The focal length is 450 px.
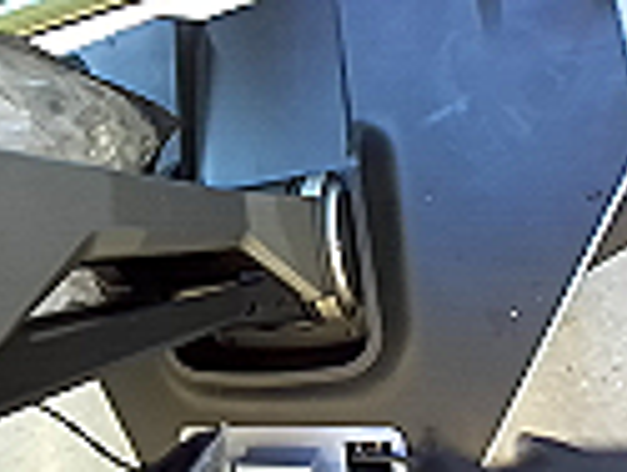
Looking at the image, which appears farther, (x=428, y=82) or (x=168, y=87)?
(x=168, y=87)

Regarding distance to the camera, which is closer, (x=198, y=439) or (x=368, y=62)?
(x=198, y=439)

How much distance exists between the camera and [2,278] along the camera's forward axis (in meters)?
0.128

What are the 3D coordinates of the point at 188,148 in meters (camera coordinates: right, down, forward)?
(-0.138, -0.097, 0.499)

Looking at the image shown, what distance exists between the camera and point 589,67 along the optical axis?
349mm

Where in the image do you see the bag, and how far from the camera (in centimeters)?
(42, 102), 26.5 centimeters

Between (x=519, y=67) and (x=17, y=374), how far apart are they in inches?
15.24

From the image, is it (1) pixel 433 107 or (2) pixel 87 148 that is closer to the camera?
(2) pixel 87 148

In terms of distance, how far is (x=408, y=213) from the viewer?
1.249ft

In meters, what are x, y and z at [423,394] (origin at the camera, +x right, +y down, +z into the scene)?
(0.090, 0.129, 0.369)

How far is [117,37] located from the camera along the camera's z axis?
0.543 metres

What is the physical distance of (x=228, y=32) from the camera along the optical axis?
0.497 metres

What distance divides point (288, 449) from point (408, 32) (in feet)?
1.268

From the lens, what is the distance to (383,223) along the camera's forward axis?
15.19 inches

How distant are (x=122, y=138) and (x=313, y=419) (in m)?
0.279

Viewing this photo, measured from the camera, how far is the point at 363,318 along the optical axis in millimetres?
371

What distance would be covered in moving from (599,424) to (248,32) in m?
0.646

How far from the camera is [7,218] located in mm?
129
